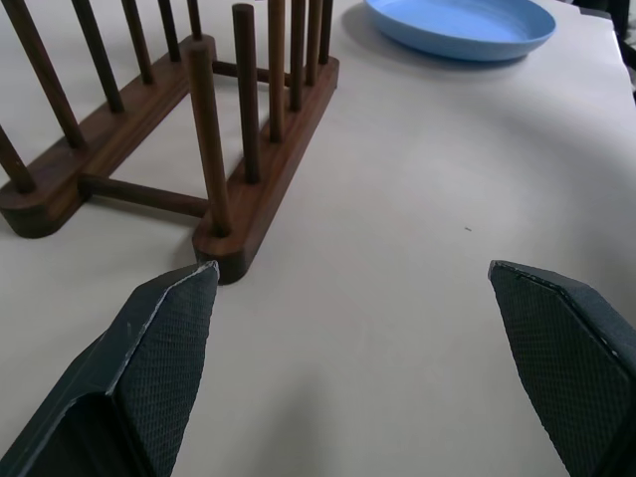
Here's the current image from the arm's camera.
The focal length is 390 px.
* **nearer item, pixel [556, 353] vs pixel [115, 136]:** Pixel [556, 353]
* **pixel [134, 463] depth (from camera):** 6.1cm
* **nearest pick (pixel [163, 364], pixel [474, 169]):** Pixel [163, 364]
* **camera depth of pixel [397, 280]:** 19.3cm
